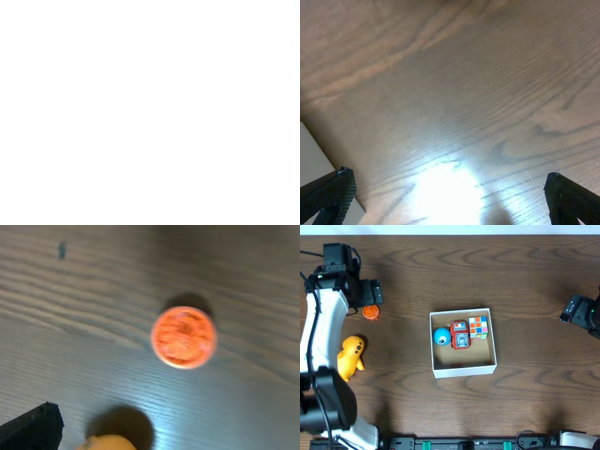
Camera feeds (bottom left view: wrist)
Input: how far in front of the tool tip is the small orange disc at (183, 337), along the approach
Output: 4.8 inches
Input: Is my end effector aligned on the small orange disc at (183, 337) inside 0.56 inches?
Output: no
